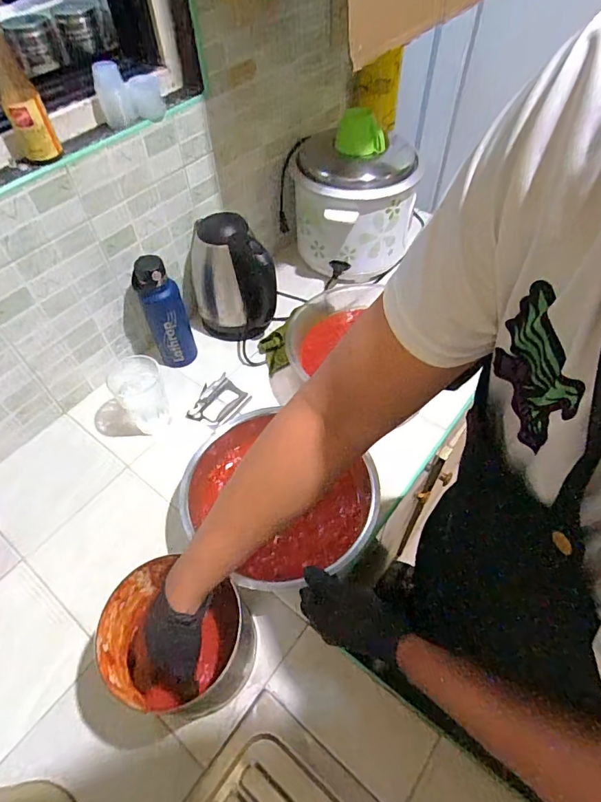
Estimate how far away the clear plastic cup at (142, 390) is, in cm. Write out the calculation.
Endpoints: (120, 360), (167, 426)
Actual span ≈ 14.2 cm
Span in the image = √((167 − 120)² + (426 − 360)²) = 81 px
Focal length ≈ 450 px
Distance from the camera = focal length × actual span / span in the image = 450 × 14.2 / 81 = 78.9 cm
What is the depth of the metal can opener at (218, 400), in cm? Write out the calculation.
Endpoints: (226, 374), (187, 419)
Actual span ≈ 11.2 cm
Span in the image = √((226 − 187)² + (419 − 374)²) = 60 px
Distance from the camera = focal length × actual span / span in the image = 450 × 11.2 / 60 = 84.0 cm
